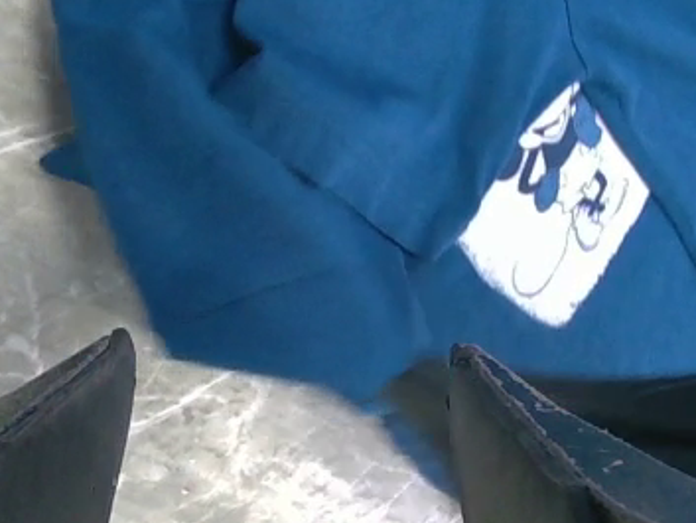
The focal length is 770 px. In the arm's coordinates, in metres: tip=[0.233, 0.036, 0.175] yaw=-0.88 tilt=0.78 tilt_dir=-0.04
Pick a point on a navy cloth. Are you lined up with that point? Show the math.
Navy cloth: at (348, 4)
Going straight down, the gripper lands at: (57, 188)
Gap right in the picture ≈ 0.118 m
Gap up in the picture ≈ 0.064 m
Picture right, in the arm's axes = (cos(yaw), sin(yaw)) = (cos(-0.88), sin(-0.88)) = (0.637, -0.771)
Picture up, in the arm's axes = (-sin(yaw), cos(yaw)) = (0.771, 0.637)
Move = gap right × picture right + gap up × picture up = 0.118 × (0.637, -0.771) + 0.064 × (0.771, 0.637) = (0.125, -0.050) m
Goal = tip + move = (0.233, 0.036) + (0.125, -0.050) = (0.358, -0.014) m
Distance to move = √(0.125² + (-0.050)²) = 0.135 m
Lined up (within 0.02 m)? 0.135 ≥ 0.02, so no
